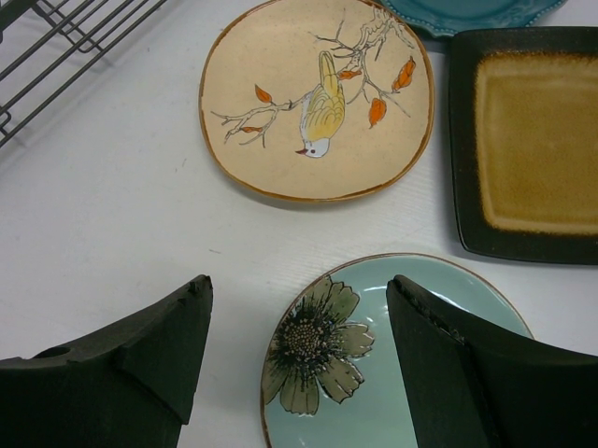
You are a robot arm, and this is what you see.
Q1. Pushed sideways the long way to the frame's border, which border does the amber plate at (524, 83) hit, right or left? Answer in JSON.
A1. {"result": "left"}

Q2. Would it be wrong to say the amber plate at (524, 83) is in the right half of the picture? Answer in JSON.
A2. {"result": "no"}

